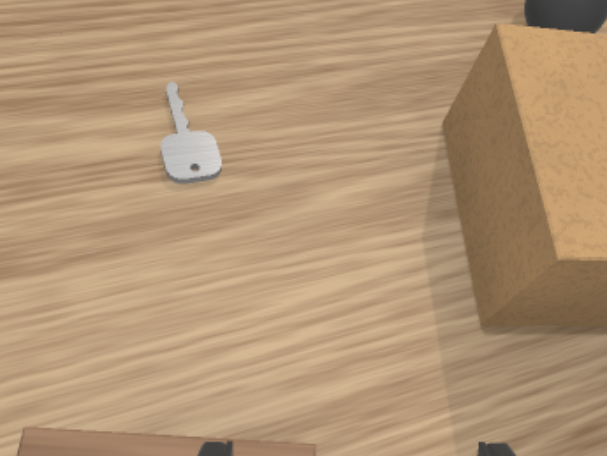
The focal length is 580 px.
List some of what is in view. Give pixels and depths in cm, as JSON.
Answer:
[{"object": "key", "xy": [189, 148], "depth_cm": 25.1}]

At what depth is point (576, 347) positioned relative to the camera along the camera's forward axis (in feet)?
0.77

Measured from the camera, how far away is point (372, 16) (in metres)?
0.32

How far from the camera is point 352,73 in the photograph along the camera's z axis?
29.3 cm

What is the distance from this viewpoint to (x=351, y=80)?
29.1 cm

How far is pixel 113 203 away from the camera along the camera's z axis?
23.7 cm

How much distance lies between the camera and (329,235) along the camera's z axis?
0.802 ft

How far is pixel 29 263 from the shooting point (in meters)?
0.22

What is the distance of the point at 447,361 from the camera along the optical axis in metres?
0.22
